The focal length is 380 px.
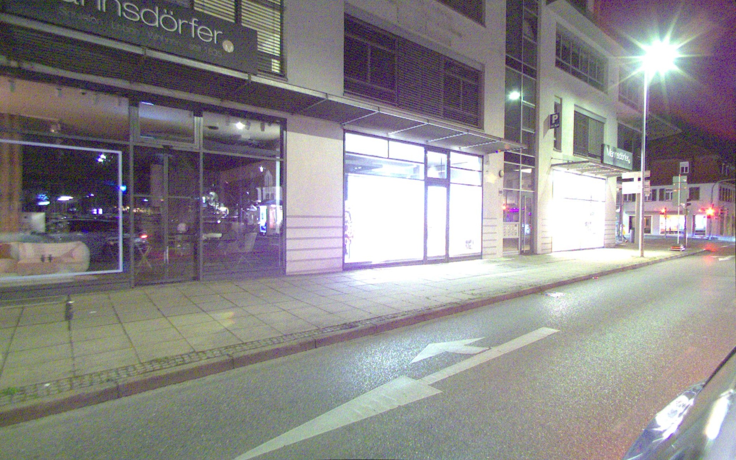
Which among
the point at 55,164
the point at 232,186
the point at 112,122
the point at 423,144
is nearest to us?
the point at 112,122

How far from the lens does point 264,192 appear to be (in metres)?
11.7

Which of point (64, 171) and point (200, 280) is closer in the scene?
point (200, 280)

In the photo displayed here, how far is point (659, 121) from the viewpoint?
2233cm

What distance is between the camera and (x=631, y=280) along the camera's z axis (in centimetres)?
972

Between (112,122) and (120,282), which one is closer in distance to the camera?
(120,282)

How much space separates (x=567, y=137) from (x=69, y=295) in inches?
733

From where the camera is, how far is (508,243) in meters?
17.1

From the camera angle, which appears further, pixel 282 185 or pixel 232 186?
pixel 232 186

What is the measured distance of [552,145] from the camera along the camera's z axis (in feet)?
53.9

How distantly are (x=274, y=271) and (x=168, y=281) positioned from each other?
2135mm

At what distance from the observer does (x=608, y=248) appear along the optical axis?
18719mm

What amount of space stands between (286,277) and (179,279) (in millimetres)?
2077

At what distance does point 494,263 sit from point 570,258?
4148mm

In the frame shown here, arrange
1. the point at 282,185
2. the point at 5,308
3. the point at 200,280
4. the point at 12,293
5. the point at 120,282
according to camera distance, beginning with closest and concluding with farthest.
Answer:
the point at 5,308 → the point at 12,293 → the point at 120,282 → the point at 200,280 → the point at 282,185

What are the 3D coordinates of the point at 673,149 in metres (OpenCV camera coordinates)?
(36.46, -8.62, 44.66)

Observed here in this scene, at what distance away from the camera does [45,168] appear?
16522 mm

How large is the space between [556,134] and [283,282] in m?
14.8

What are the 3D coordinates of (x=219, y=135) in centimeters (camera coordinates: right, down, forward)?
(-400, -242, 1057)

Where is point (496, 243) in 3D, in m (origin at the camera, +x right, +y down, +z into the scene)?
(4.88, 0.64, 13.91)

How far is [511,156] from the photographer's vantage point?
14742 millimetres

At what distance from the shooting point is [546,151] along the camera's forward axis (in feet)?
53.0

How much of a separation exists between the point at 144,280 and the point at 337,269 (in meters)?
4.21
